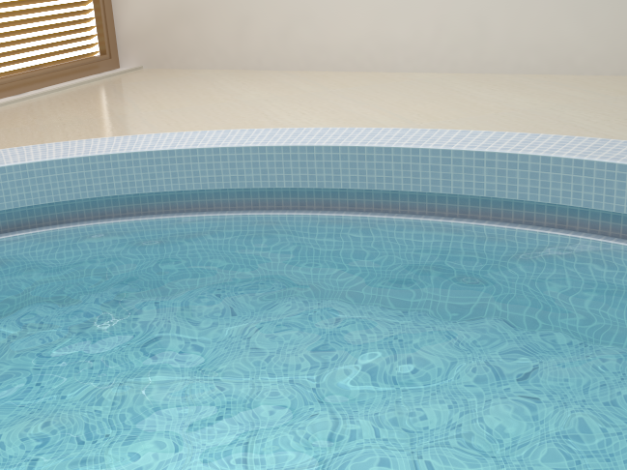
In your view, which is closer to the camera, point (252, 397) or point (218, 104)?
point (252, 397)

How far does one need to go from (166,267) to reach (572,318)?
62.2 inches

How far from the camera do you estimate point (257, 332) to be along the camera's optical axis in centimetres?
284

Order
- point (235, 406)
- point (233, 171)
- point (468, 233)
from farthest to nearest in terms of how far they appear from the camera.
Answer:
point (233, 171)
point (468, 233)
point (235, 406)

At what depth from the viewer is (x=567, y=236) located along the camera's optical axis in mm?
3537

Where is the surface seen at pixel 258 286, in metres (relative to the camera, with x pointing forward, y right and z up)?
(3.21, -0.21, -0.19)

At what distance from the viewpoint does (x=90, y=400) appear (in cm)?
247

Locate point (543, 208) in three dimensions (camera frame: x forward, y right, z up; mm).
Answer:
(3664, 982, 113)

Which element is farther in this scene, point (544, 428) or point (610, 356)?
point (610, 356)

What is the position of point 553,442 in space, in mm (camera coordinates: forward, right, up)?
(2153, 601, -520)

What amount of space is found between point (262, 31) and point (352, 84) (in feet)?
3.66

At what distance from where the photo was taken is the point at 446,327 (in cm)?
280

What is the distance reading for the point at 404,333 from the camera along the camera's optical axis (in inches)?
109

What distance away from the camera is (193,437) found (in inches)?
89.0

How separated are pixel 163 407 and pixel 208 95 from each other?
3587 millimetres

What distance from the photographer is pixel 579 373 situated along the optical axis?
247 centimetres

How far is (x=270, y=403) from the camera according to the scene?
2402 millimetres

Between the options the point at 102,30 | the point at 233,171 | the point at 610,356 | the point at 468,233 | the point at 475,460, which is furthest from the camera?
the point at 102,30

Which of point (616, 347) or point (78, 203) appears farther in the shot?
point (78, 203)

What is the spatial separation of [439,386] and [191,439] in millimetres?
713

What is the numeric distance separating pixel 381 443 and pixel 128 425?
0.69 metres

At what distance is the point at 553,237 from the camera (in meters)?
3.54

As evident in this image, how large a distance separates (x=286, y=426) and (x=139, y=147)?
208 centimetres
